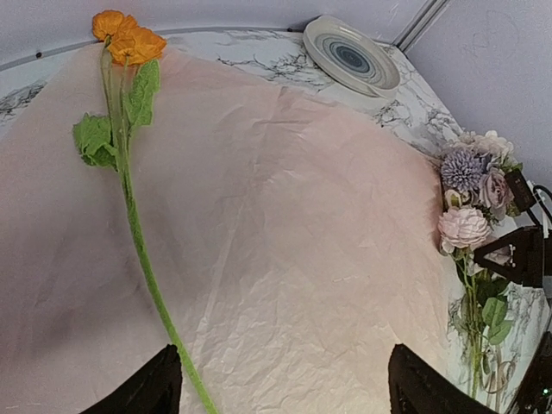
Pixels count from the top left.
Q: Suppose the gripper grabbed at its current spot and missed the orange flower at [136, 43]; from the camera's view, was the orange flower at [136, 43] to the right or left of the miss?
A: left
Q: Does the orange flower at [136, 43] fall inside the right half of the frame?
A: no
